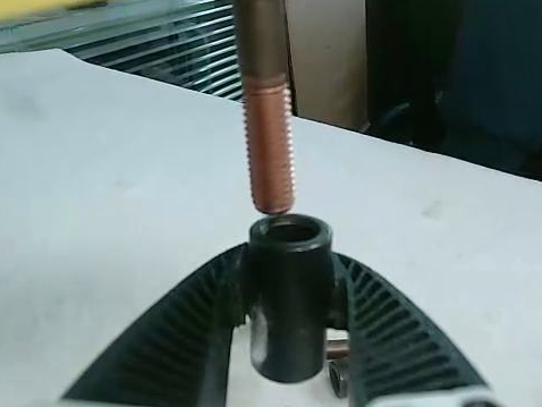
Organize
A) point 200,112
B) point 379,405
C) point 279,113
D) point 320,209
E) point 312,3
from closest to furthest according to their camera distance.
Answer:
point 379,405
point 279,113
point 320,209
point 200,112
point 312,3

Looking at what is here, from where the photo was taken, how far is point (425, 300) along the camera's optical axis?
30.2 centimetres

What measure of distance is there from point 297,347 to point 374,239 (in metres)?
0.236

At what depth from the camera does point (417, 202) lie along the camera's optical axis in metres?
0.390

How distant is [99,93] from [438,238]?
1.329ft

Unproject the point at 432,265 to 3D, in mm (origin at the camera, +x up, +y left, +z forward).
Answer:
(-41, -105, 328)

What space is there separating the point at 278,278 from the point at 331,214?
0.864ft

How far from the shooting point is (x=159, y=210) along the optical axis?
38.5cm

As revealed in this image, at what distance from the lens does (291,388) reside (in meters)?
0.254

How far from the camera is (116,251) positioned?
13.58 inches

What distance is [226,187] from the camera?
1.346ft

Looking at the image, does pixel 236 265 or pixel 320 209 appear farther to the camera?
pixel 320 209

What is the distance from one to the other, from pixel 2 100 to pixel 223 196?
30.2 centimetres

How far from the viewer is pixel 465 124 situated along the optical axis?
49.1 cm

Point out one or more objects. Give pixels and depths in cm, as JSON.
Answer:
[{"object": "sleeve", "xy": [291, 305], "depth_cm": 12.0}]

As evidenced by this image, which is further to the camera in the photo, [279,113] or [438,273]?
[438,273]

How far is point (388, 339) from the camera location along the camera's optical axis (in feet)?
0.320

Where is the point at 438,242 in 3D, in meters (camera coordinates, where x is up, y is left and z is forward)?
(-0.027, -0.116, 0.349)
